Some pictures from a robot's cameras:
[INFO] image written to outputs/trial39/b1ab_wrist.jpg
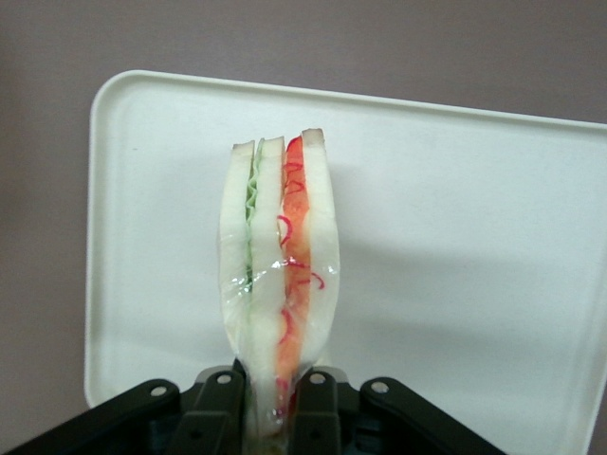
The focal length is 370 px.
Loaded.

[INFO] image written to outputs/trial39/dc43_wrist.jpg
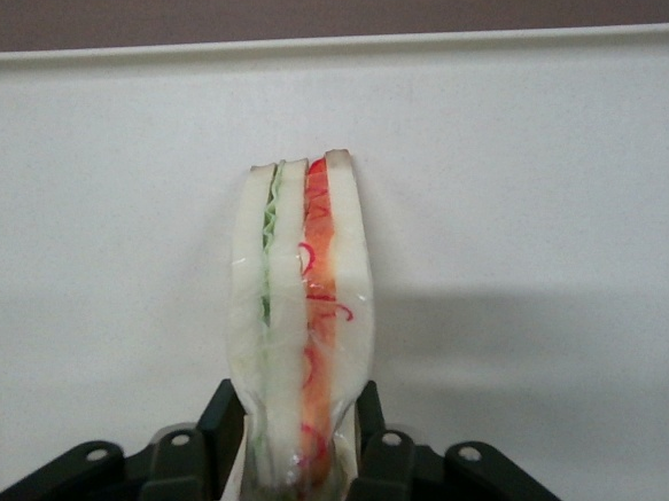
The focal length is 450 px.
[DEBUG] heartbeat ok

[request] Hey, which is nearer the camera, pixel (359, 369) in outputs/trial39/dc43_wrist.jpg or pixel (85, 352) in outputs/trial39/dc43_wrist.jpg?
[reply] pixel (359, 369) in outputs/trial39/dc43_wrist.jpg
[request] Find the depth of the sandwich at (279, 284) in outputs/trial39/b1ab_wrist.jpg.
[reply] roughly 13.2 cm
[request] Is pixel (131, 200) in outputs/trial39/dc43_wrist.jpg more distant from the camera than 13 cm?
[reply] yep
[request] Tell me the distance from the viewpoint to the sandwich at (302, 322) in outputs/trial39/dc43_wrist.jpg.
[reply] roughly 13.9 cm
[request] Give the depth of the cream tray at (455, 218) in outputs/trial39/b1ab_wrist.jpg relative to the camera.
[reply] roughly 26.0 cm
